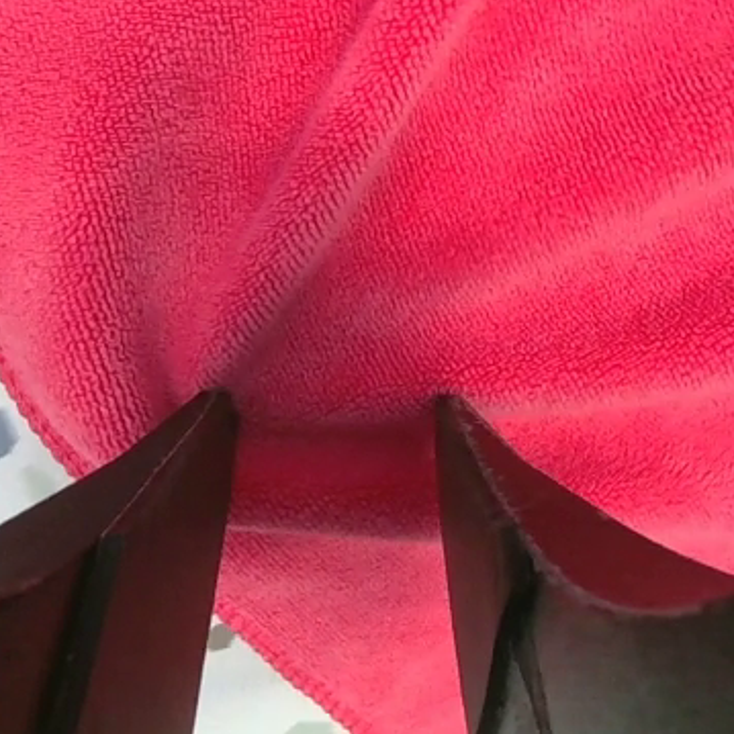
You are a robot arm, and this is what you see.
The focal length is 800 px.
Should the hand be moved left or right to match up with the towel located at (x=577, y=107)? right
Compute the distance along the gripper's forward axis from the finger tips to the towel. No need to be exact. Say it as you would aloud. three centimetres
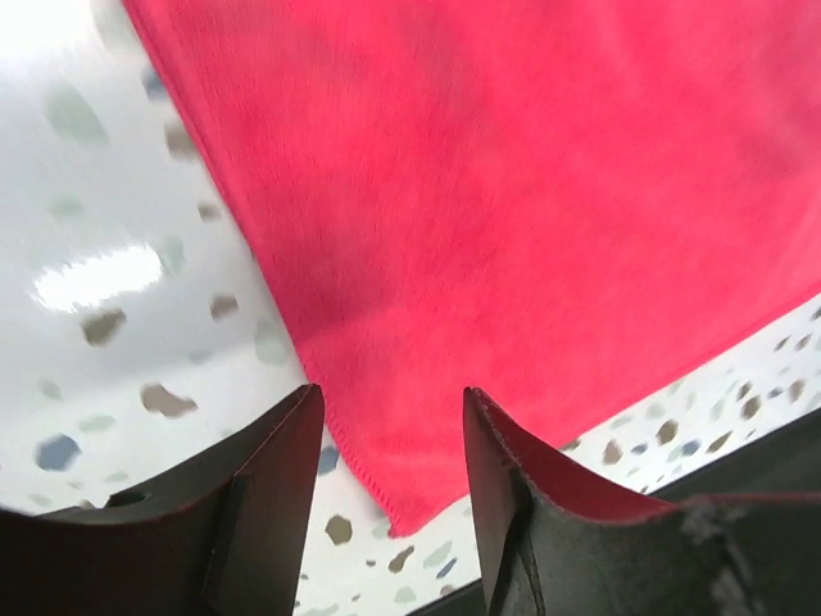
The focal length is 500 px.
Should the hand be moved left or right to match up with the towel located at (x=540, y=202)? right
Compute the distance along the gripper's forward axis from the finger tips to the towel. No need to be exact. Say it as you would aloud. eight centimetres
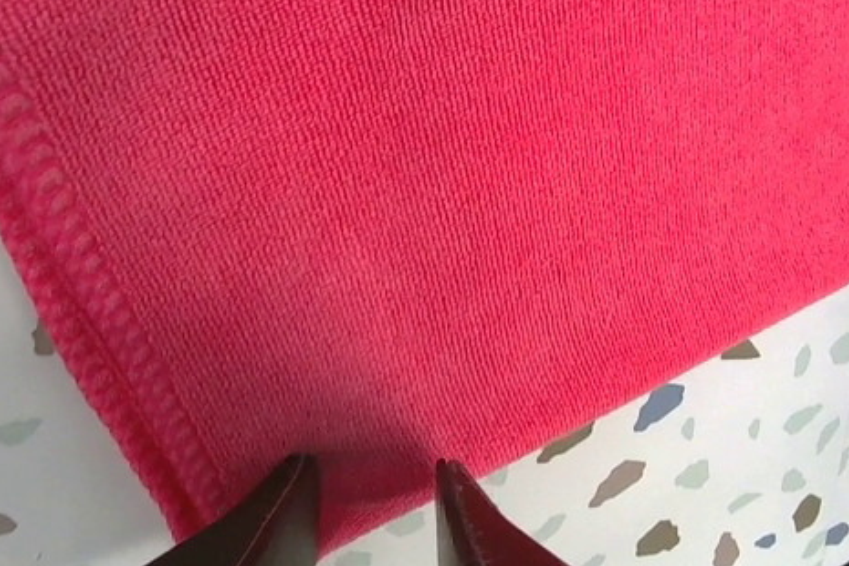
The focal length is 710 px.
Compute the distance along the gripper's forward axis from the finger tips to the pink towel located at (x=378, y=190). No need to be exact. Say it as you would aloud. three centimetres
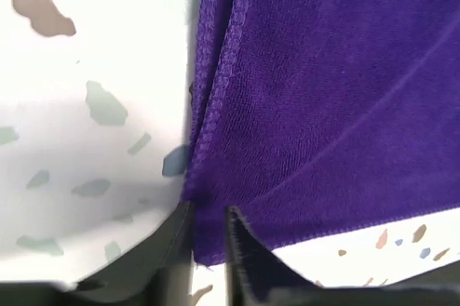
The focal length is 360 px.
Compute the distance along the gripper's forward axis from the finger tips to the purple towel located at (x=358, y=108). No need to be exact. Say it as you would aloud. five centimetres
